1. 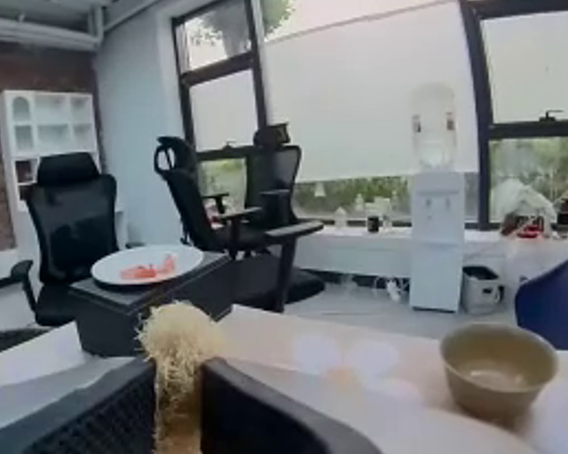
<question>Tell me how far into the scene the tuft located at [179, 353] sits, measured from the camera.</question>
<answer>0.3 ft</answer>
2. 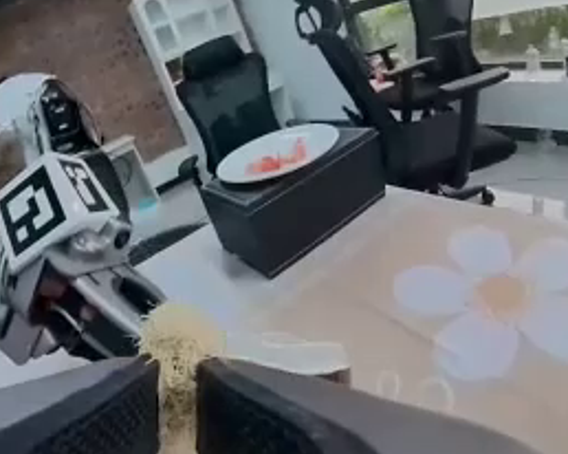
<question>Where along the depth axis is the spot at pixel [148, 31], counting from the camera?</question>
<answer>8.4 ft</answer>
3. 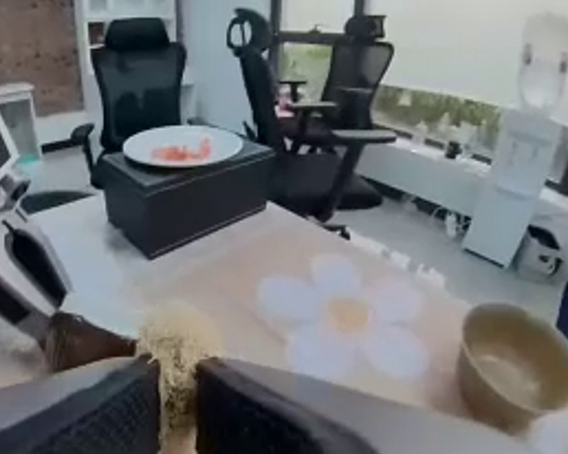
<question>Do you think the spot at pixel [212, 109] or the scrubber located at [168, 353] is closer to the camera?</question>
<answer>the scrubber located at [168, 353]</answer>
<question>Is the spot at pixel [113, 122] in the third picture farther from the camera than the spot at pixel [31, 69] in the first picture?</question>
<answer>no</answer>
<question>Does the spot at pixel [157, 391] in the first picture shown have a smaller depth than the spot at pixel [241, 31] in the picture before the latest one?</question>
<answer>yes</answer>
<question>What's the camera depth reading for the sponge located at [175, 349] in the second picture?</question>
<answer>0.3 ft</answer>
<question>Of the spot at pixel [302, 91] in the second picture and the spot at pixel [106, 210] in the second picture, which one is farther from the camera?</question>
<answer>the spot at pixel [302, 91] in the second picture</answer>
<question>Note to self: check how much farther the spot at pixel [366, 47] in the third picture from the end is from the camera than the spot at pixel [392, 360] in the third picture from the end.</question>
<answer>6.7 ft</answer>
